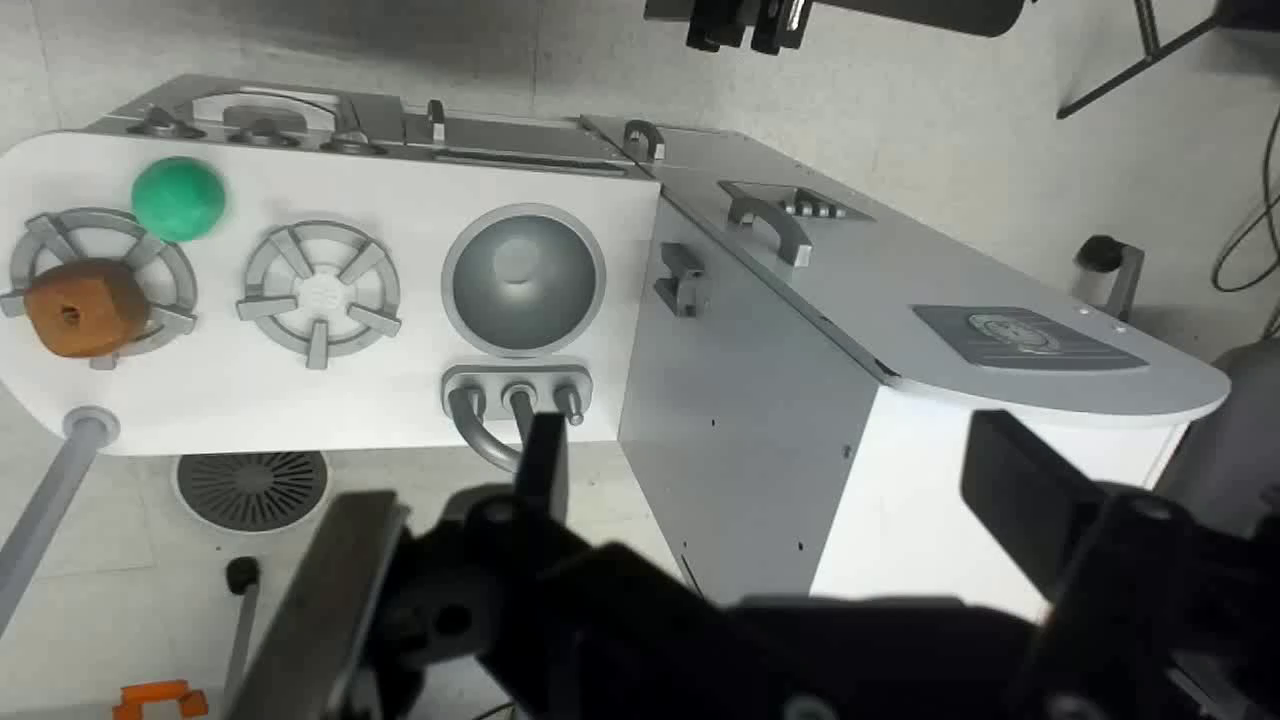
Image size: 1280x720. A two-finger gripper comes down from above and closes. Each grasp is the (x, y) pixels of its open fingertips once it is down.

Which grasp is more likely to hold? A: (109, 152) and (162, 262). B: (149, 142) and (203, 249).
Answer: B

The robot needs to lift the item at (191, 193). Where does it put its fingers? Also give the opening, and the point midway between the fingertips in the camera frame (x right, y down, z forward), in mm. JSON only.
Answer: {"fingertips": [[132, 158], [227, 232]], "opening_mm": 79, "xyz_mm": [-357, -129, 573]}

